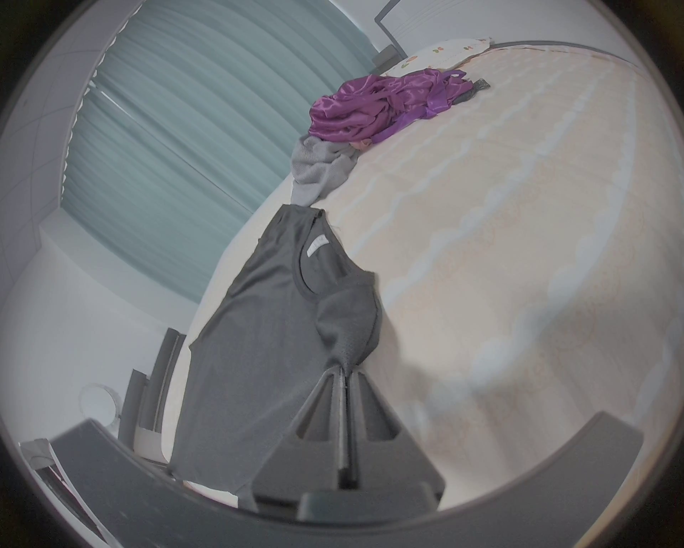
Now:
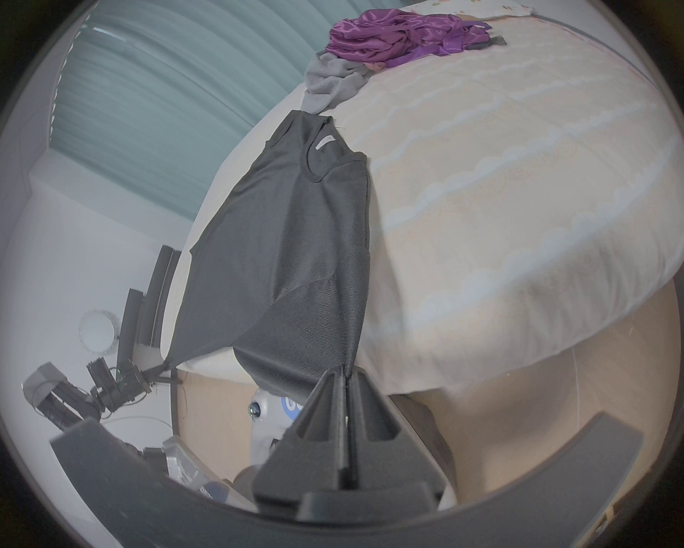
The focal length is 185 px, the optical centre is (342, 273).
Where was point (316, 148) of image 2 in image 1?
[308, 252]
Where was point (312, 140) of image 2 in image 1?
[304, 240]
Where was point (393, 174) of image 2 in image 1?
[424, 311]
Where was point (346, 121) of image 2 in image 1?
[340, 217]
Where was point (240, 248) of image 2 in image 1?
[233, 379]
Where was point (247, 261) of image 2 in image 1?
[241, 403]
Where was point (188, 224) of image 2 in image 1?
[193, 309]
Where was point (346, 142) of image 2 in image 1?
[344, 246]
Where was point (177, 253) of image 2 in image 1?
[182, 337]
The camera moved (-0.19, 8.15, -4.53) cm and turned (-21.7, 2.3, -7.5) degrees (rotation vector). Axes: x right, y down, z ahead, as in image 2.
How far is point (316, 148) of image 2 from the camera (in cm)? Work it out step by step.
In image 1: (308, 252)
Lens distortion: too large to triangulate
Depth ≈ 25.4 cm
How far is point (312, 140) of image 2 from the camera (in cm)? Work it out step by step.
In image 1: (304, 240)
Lens distortion: too large to triangulate
Depth ≈ 27.4 cm
